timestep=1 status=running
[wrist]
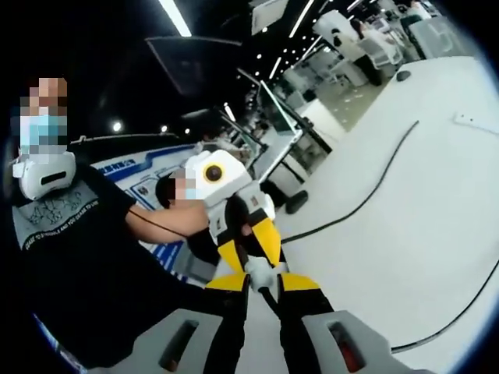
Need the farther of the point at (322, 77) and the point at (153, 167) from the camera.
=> point at (322, 77)
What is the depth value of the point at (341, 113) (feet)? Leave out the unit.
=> 8.6
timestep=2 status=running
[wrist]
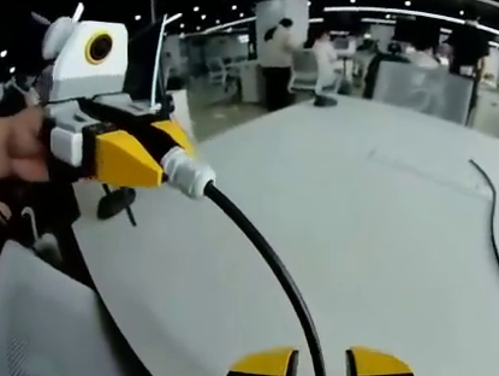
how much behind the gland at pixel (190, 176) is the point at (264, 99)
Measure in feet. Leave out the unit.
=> 11.8
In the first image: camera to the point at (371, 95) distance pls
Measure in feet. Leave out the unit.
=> 6.6
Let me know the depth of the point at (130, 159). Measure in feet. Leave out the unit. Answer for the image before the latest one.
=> 5.7
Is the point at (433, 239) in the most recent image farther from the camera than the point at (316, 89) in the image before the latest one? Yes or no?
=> No
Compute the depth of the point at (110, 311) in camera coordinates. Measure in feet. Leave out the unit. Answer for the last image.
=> 0.9
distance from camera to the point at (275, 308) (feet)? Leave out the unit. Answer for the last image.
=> 0.8
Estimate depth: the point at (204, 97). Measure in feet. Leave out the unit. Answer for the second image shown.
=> 15.3
